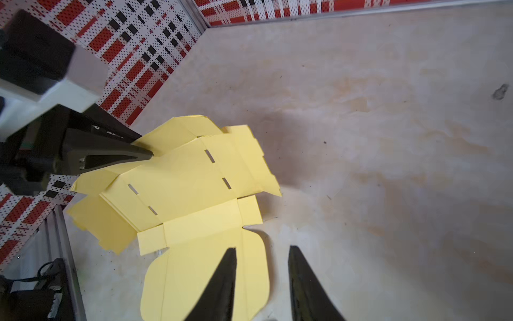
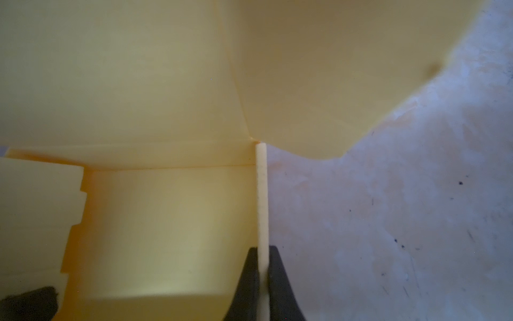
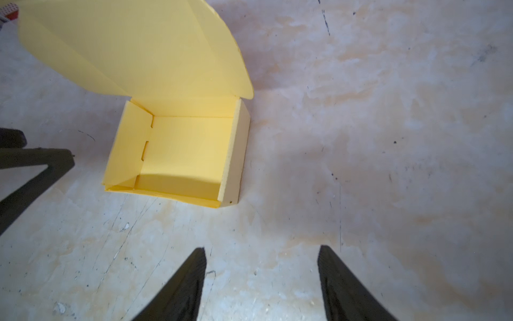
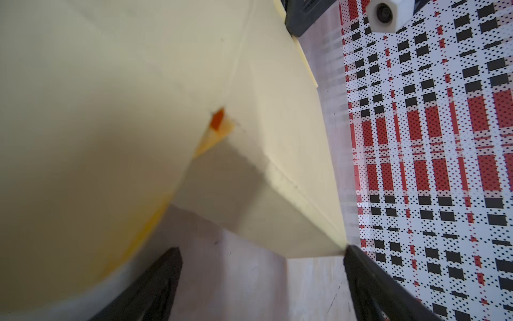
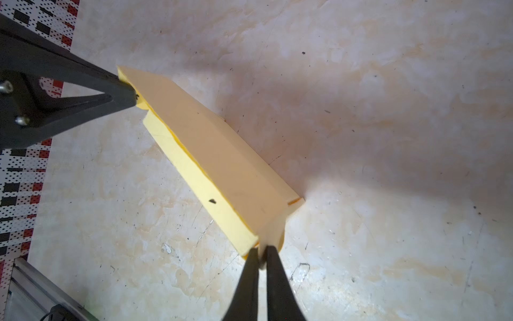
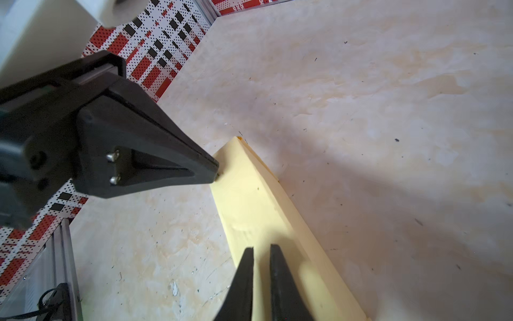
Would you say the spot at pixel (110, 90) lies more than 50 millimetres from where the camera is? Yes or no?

yes

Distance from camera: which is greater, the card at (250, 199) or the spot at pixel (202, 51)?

the spot at pixel (202, 51)

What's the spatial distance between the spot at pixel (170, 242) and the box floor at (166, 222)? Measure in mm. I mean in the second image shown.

13 millimetres

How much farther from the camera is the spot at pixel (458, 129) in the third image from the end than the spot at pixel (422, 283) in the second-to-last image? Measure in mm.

232 millimetres

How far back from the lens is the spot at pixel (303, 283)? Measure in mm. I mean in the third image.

168 millimetres

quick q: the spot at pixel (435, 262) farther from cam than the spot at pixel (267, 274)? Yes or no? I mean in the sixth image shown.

yes

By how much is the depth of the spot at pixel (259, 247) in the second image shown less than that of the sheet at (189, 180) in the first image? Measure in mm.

175 millimetres

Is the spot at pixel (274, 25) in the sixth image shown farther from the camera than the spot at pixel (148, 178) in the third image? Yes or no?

yes

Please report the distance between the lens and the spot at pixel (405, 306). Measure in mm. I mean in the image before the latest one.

165 millimetres

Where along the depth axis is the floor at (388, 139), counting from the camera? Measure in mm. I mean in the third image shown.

182 millimetres

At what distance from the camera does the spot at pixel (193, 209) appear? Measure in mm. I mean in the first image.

283 millimetres

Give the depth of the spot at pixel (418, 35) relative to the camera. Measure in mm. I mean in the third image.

201 millimetres

